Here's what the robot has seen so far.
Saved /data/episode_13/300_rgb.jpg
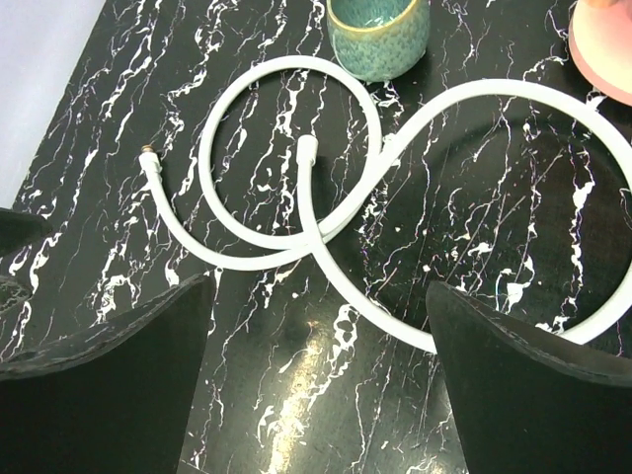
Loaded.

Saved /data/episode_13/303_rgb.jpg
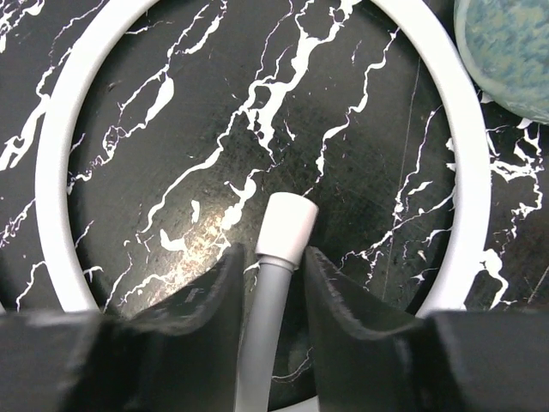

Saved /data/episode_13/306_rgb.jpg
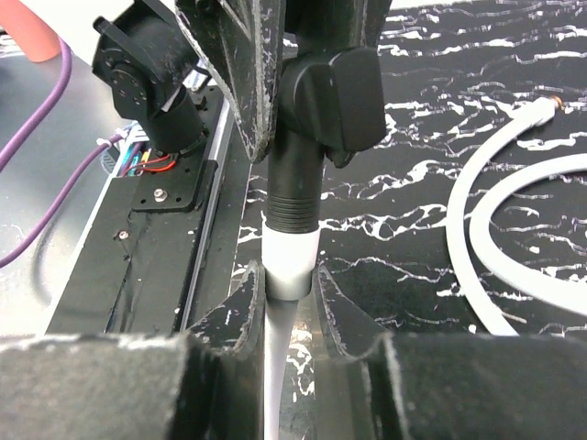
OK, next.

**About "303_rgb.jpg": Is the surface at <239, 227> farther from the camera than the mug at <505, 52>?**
Yes.

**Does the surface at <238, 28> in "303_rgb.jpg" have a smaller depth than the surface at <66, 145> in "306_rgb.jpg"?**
Yes.

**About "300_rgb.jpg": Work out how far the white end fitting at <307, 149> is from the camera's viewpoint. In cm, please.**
41.3cm.

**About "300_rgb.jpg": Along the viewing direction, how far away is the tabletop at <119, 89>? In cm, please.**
56.7cm.

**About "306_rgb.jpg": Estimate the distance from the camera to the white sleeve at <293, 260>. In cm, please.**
13.2cm.

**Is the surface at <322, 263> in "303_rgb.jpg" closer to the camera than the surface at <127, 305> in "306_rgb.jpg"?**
Yes.

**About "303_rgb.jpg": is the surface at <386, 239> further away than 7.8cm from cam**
Yes.

